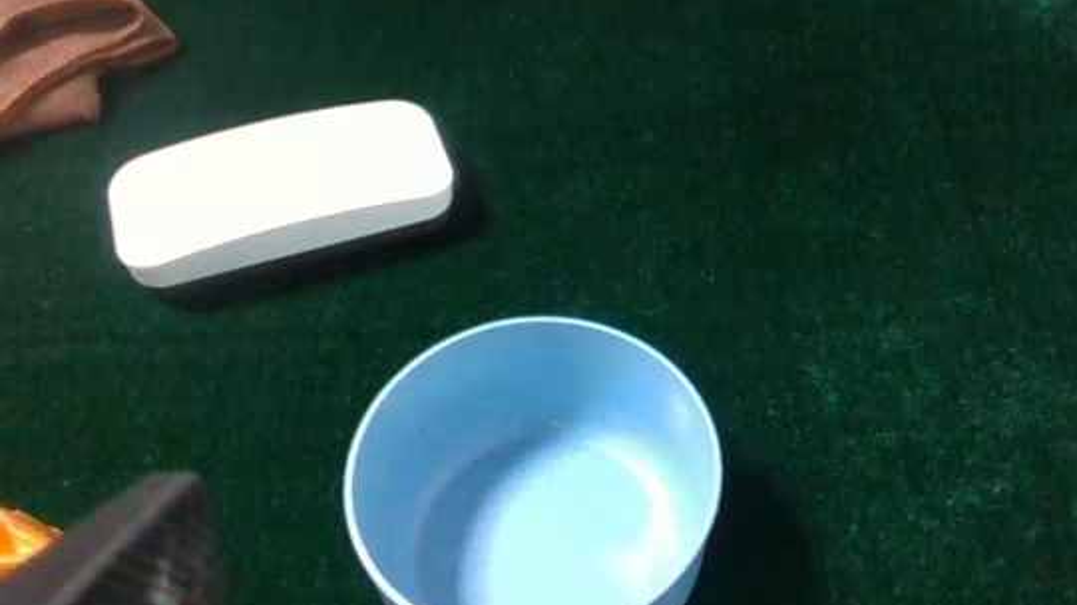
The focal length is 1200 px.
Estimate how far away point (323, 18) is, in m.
0.610
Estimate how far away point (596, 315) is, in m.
0.480
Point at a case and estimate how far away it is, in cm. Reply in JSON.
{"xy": [281, 190], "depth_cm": 48.2}
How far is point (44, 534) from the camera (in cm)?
38.0
